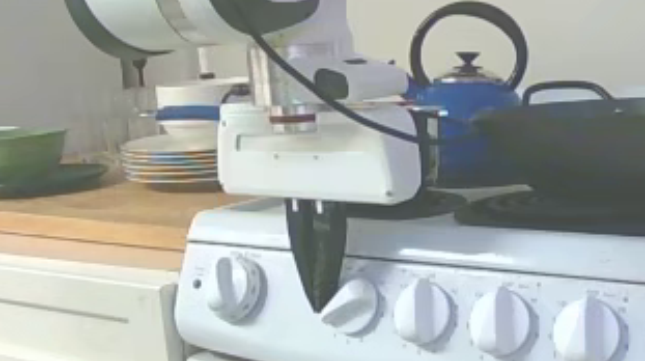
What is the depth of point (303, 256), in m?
0.688
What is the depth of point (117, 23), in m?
0.582
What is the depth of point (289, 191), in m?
0.677
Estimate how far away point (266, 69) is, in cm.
63.4
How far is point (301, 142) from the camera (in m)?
0.664
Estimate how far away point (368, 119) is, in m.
0.609
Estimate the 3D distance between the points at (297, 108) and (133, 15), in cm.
14.0
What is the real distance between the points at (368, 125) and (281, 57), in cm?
8.8
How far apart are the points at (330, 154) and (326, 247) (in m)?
0.082
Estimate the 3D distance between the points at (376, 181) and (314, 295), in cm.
13.3
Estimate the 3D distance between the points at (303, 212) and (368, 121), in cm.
11.8
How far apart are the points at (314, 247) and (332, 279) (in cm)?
3.1
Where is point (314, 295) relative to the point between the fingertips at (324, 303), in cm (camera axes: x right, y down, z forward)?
-0.7, -0.9, -0.9
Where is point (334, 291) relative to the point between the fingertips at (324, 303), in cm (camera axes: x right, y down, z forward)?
1.0, -1.2, -0.6
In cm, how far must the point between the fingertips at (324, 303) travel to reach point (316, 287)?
2.1
